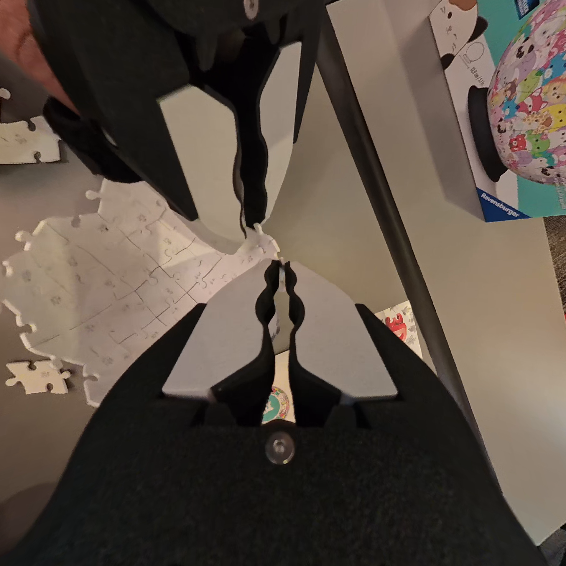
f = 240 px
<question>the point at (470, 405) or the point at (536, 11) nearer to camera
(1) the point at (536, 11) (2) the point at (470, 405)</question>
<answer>(1)</answer>
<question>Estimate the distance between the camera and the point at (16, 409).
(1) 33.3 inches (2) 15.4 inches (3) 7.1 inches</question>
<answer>(3)</answer>
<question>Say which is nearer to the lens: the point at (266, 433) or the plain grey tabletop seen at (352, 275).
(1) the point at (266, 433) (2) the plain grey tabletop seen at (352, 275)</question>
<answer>(1)</answer>
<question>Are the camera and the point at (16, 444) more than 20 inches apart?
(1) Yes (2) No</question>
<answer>(2)</answer>
